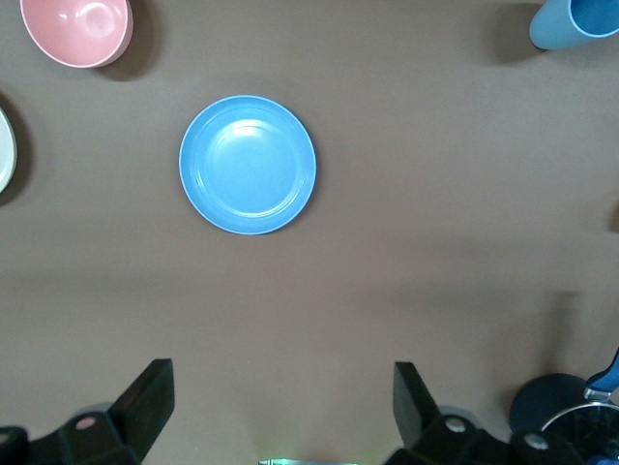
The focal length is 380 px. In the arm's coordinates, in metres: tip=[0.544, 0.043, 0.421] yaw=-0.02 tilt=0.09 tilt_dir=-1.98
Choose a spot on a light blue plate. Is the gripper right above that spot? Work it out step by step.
Light blue plate: at (249, 165)
Spot straight below the gripper: (311, 218)
Gap right in the picture ≈ -0.092 m
Gap up in the picture ≈ 0.083 m
Picture right, in the arm's axes = (cos(yaw), sin(yaw)) = (cos(-0.02), sin(-0.02)) = (1.000, -0.020)
Picture up, in the arm's axes = (-sin(yaw), cos(yaw)) = (0.020, 1.000)
Move = gap right × picture right + gap up × picture up = -0.092 × (1.000, -0.020) + 0.083 × (0.020, 1.000) = (-0.090, 0.085) m
New position = tip + move = (0.544, 0.043) + (-0.090, 0.085) = (0.454, 0.128) m
Length of the move = √((-0.090)² + 0.085²) = 0.124 m
Lined up (within 0.02 m)? 0.124 ≥ 0.02, so no
